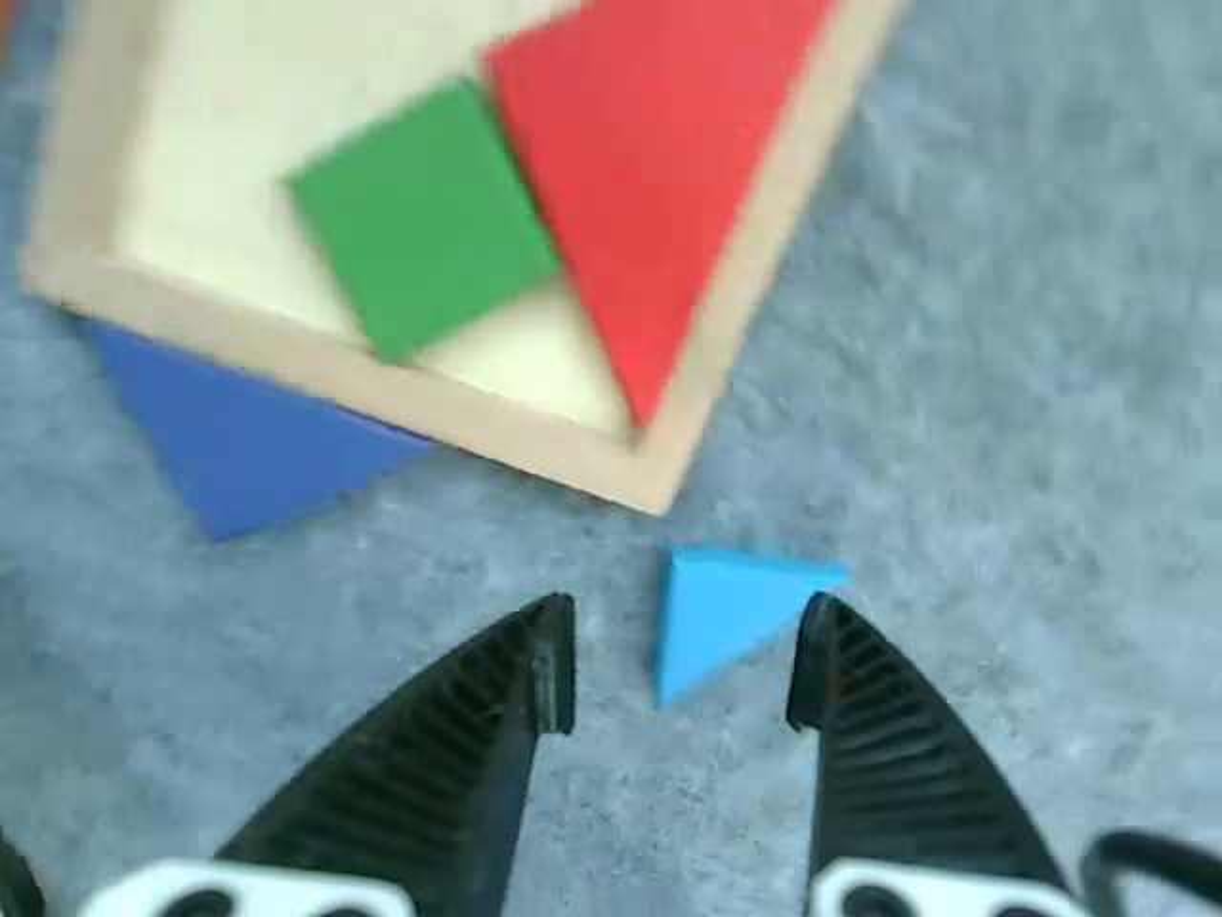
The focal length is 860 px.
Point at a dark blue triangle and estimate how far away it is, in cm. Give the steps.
Position in the image: (239, 430)
Opposite edges: (201, 526), (256, 379)
Span in the image = √((256 - 201)² + (526 - 379)²) = 157 px
Physical span ≈ 3.1 cm
Depth = focal length · physical span / span in the image = 860 · 3.1 / 157 = 17.0 cm
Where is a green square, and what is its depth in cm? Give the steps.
Position in the image: (424, 214)
Opposite edges: (333, 271), (518, 167)
Span in the image = √((518 - 333)² + (271 - 167)²) = 212 px
Physical span ≈ 3.6 cm
Depth = focal length · physical span / span in the image = 860 · 3.6 / 212 = 14.6 cm
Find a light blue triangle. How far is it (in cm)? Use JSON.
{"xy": [726, 602], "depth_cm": 16.4}
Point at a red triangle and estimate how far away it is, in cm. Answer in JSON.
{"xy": [659, 155], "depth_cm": 14.2}
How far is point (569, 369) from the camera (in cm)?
16.0
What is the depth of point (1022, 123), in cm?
14.7
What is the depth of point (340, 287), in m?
0.148
